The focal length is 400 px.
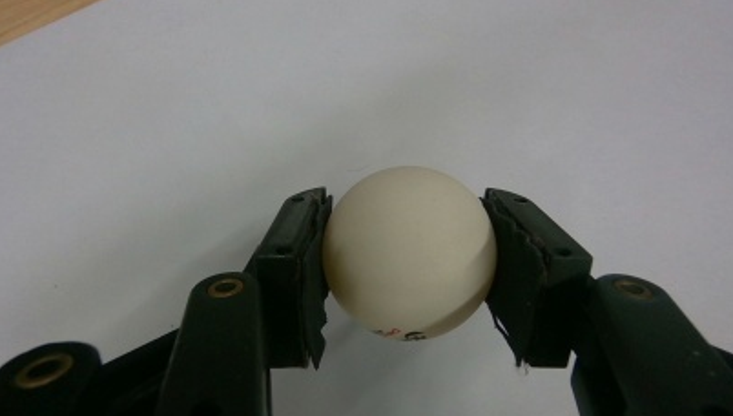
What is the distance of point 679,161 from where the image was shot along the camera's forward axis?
169mm

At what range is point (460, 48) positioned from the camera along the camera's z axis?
18.6 centimetres

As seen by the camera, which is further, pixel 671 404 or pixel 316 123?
pixel 316 123

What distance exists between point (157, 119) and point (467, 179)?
0.434ft

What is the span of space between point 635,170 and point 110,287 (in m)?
0.214

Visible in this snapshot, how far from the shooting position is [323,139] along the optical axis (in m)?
0.167

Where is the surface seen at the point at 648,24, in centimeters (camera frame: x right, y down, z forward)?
(14.1, -9.2, 19.6)

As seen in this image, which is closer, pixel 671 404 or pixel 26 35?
pixel 671 404

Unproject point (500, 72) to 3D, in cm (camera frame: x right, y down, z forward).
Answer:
(6.2, -6.3, 18.2)

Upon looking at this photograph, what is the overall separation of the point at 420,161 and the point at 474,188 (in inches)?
0.98

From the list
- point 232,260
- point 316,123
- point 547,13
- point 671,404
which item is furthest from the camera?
point 547,13

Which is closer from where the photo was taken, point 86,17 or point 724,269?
point 724,269

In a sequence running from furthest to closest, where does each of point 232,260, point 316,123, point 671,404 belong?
point 316,123
point 232,260
point 671,404

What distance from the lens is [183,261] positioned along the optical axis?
0.482ft

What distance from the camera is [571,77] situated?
7.19 inches

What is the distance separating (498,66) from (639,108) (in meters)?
0.066

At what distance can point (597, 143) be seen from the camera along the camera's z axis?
17.1cm

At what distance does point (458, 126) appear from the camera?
0.561 feet

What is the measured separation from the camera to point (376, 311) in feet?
0.237

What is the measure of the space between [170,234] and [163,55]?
0.085 meters

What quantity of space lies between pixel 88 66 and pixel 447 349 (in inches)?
7.59

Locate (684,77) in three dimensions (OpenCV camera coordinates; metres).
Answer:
(0.151, -0.062, 0.185)

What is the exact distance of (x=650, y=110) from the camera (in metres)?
0.178
